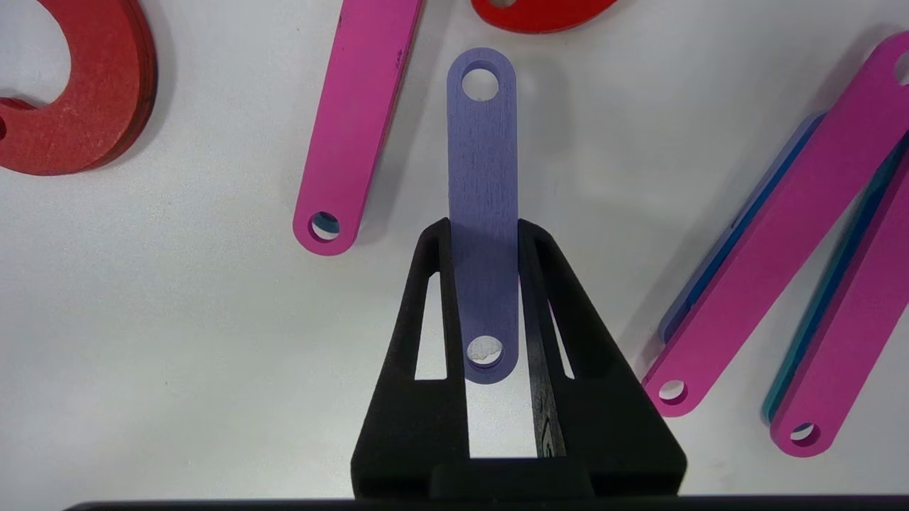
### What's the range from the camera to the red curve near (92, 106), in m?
Roughly 0.135 m.

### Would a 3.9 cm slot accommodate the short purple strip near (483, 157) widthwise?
Yes.

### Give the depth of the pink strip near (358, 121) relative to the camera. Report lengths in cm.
Roughly 13.2 cm.

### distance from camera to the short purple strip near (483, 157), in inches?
Roughly 4.6 in.

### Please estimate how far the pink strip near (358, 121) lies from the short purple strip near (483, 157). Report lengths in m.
Roughly 0.040 m.

